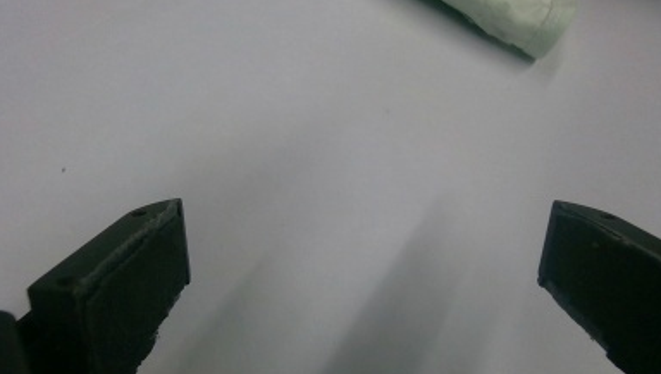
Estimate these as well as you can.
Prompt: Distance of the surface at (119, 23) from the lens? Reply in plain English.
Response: About 17 cm from the camera.

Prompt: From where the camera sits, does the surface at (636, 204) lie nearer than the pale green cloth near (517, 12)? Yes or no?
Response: Yes

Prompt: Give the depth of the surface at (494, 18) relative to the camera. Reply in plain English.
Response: The camera is 20 cm from the surface at (494, 18).

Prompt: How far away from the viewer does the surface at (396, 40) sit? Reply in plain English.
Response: Roughly 20 cm from the viewpoint.

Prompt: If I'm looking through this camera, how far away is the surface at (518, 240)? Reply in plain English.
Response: The camera is 15 cm from the surface at (518, 240).

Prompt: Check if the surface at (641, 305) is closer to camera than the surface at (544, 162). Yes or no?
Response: Yes

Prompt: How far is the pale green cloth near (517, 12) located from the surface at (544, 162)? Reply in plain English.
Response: Approximately 8 cm.

